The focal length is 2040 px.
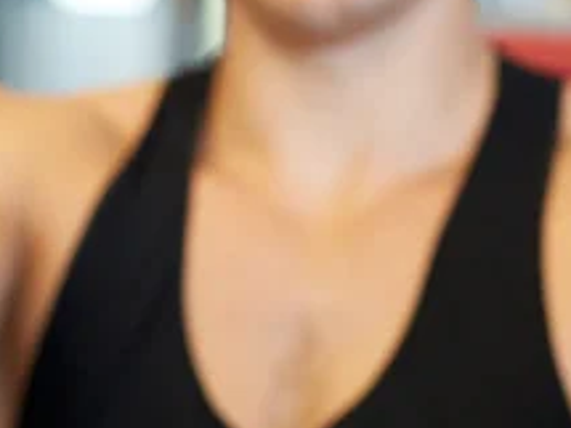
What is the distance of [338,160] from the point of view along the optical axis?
53.5 inches

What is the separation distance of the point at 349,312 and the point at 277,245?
82 millimetres

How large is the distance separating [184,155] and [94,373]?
179 millimetres

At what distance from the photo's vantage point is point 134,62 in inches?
292

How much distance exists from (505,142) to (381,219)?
9cm

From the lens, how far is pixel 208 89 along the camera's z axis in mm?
1417

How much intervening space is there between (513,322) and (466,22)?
0.27 m

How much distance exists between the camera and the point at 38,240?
1285mm

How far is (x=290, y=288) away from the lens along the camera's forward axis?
4.20ft

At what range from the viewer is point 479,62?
53.9 inches

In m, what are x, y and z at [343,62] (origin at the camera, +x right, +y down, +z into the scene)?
(0.04, -0.10, 1.35)

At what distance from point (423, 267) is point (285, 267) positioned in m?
0.10

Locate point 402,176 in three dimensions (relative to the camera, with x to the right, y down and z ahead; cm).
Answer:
(8, -2, 134)

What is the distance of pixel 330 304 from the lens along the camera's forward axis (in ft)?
4.13

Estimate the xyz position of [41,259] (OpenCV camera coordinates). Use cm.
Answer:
(-15, 3, 128)

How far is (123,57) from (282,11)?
20.0ft

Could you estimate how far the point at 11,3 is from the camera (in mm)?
7409

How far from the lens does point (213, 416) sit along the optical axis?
1.20m
